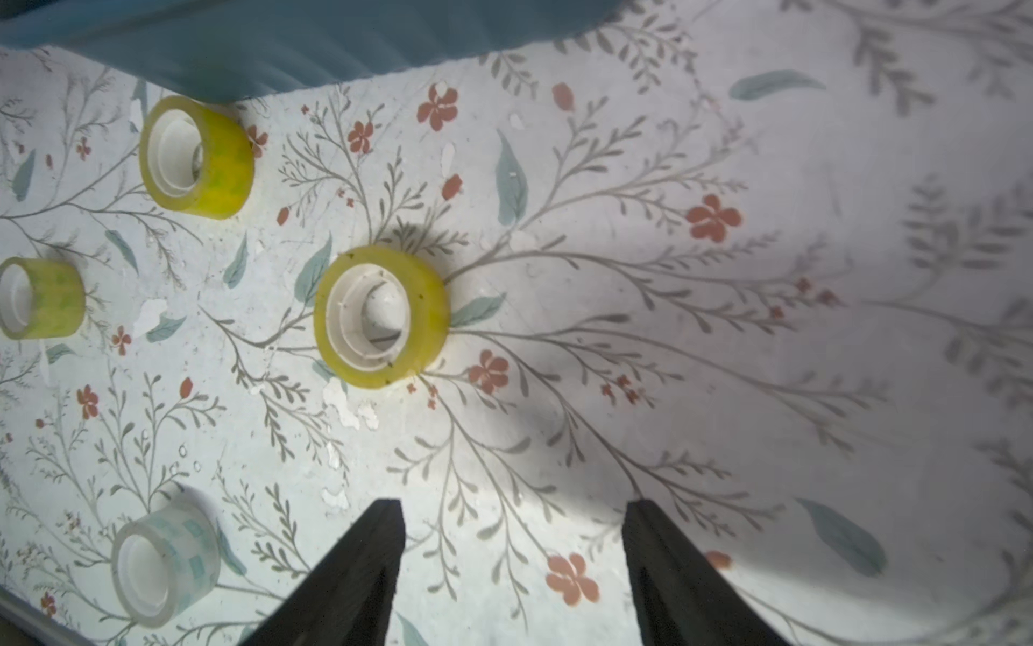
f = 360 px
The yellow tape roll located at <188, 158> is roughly 0.051 m across.
